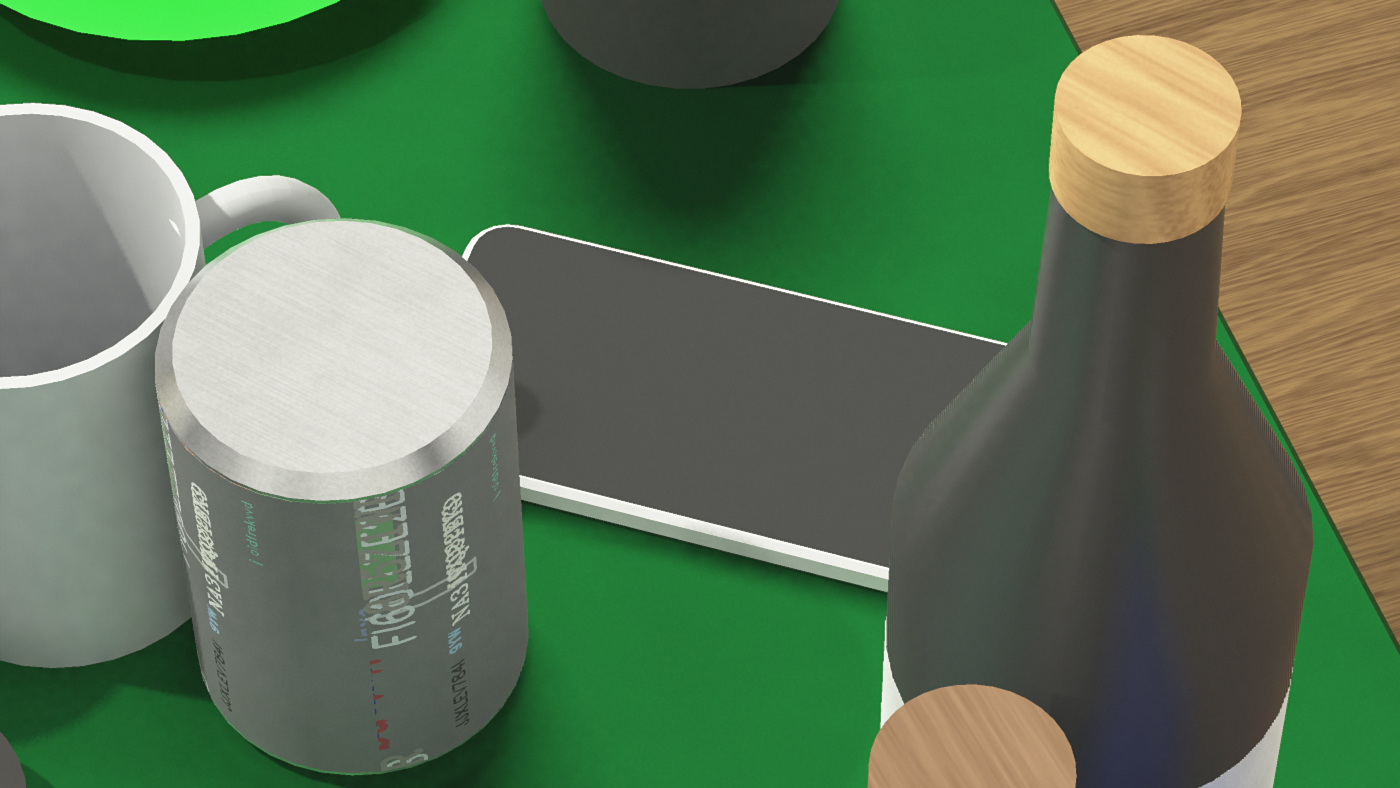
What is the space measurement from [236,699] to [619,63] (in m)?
0.21

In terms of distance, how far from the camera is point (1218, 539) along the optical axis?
81.7 cm

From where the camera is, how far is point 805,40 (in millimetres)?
1165

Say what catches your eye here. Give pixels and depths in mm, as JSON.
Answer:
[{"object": "mug", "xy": [100, 414], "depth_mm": 989}, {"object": "can", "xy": [347, 492], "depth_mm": 952}]

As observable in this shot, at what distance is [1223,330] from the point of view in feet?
3.65

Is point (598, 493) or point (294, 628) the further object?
point (598, 493)

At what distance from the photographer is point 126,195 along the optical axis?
3.389 ft

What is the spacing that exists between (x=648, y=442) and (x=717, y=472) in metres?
0.02

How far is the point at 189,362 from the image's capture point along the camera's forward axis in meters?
0.97

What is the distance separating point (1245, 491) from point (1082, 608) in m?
0.04

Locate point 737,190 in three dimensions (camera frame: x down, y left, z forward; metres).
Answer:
(-0.049, -0.009, 1.140)

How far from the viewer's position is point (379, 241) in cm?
98.8

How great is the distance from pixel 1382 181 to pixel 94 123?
109.2cm

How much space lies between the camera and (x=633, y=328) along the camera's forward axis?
1.10 m

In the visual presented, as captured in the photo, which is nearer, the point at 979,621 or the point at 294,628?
the point at 979,621

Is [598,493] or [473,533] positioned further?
[598,493]

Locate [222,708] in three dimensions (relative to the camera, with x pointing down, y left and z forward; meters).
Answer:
(0.069, 0.105, 1.040)

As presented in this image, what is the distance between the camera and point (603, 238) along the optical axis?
3.710ft
